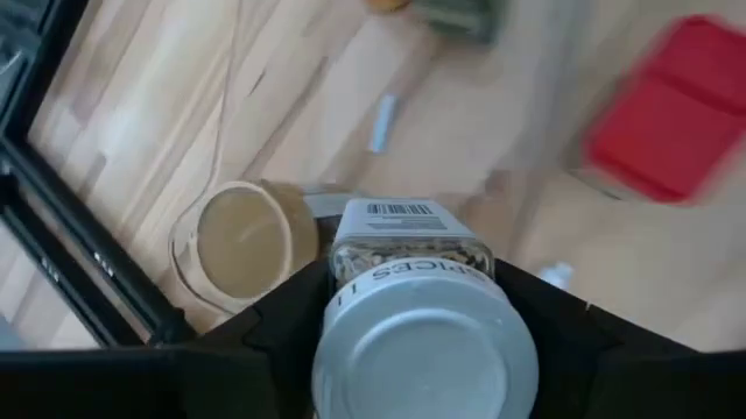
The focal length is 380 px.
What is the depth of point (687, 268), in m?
0.218
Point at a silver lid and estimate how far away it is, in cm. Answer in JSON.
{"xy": [410, 305], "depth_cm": 6.6}
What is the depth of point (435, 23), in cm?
25.4
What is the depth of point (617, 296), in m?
0.231
